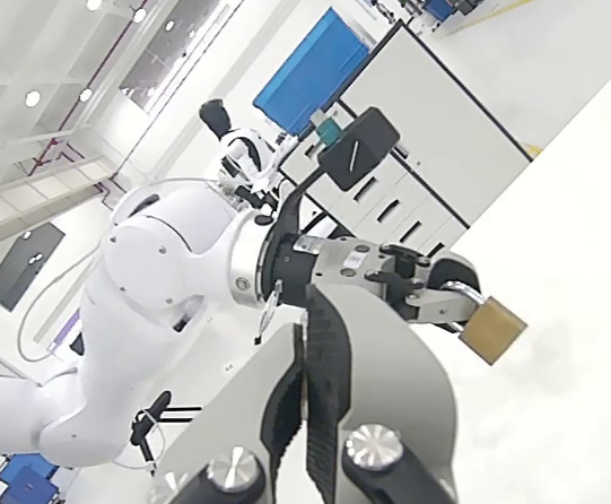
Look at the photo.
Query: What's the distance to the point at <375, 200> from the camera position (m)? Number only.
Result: 2.152
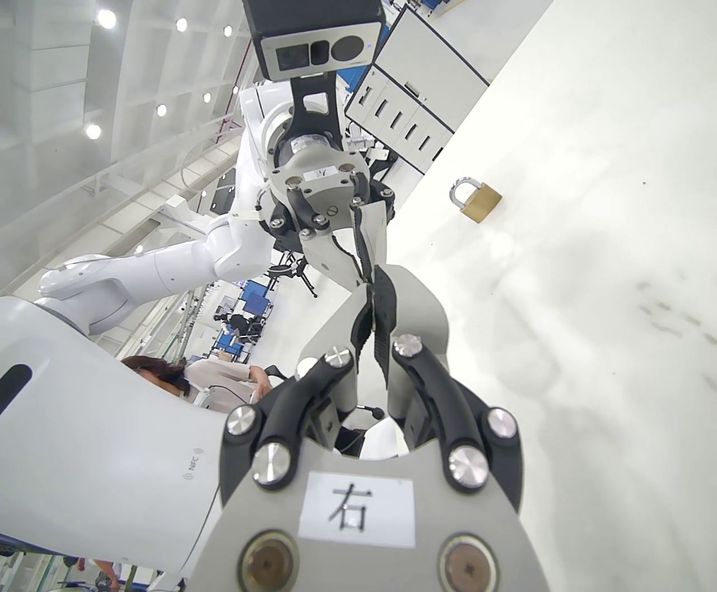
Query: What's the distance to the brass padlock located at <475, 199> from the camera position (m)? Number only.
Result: 0.340
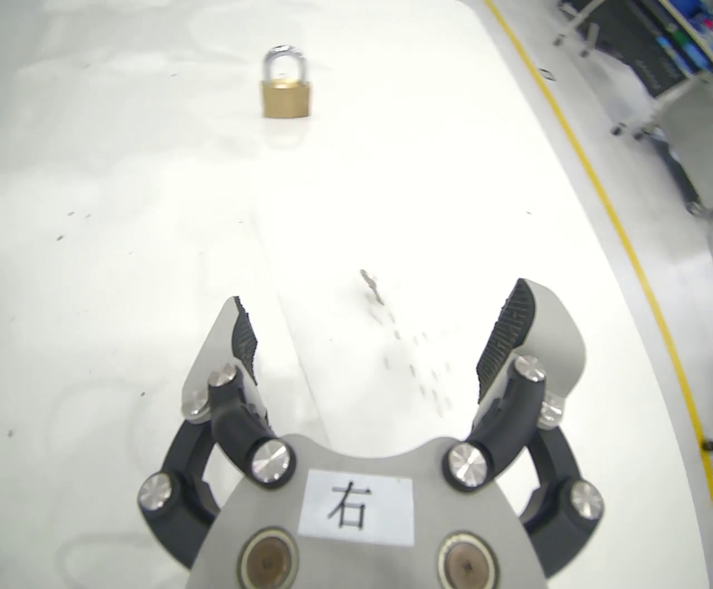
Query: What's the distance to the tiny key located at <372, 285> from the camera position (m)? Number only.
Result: 0.223
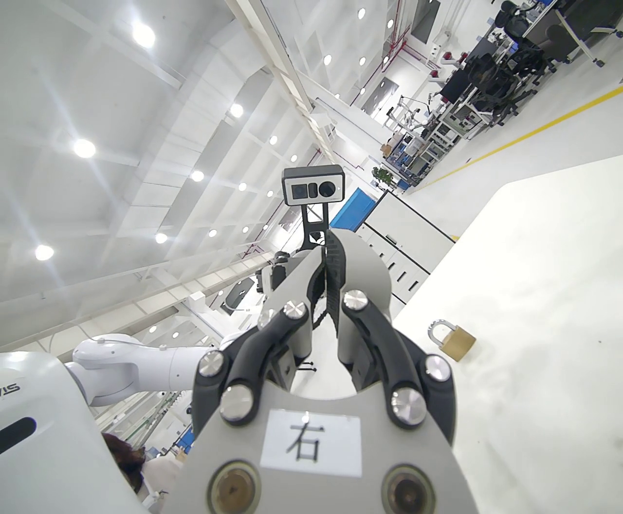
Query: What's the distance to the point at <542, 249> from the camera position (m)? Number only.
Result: 0.312
